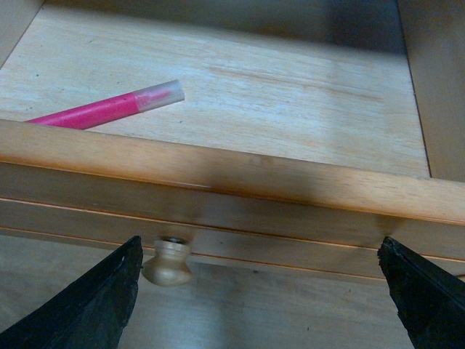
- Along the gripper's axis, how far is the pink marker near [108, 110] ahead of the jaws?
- The pink marker near [108, 110]: 11.1 centimeters.
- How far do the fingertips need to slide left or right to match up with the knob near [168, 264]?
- Around 3.4 centimeters left.
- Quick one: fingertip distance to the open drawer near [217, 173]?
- approx 3.8 centimeters
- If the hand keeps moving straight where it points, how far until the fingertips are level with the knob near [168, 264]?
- 0.6 centimeters in the pointing direction.
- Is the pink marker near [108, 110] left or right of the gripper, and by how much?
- Best guess: 9.1 centimeters left.
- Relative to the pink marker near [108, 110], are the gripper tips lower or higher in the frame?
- In the frame, the gripper tips appear lower than the pink marker near [108, 110].
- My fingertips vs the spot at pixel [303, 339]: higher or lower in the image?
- The fingertips are higher in the image.
